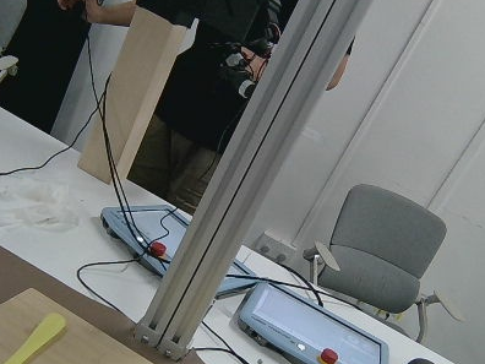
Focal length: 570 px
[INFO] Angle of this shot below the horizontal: 13°
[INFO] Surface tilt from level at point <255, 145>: 88°
